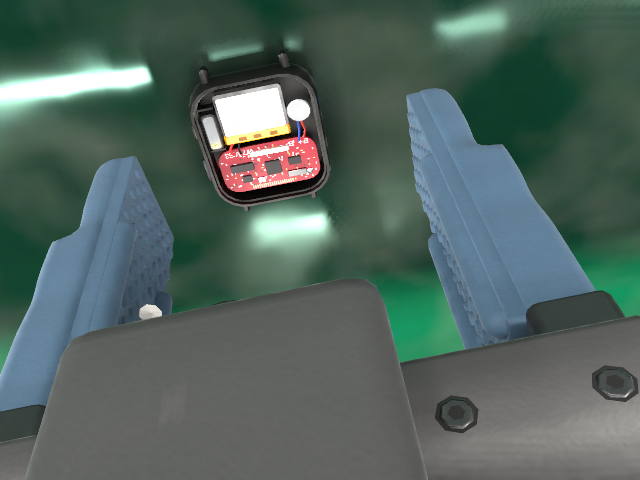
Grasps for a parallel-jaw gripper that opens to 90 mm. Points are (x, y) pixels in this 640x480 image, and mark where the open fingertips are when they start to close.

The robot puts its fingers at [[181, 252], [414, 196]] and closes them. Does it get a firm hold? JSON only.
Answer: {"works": false, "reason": "misses"}

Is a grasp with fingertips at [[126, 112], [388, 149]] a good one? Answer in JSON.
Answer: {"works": true}

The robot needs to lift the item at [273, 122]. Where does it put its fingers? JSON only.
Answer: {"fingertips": [[162, 151], [358, 110]]}

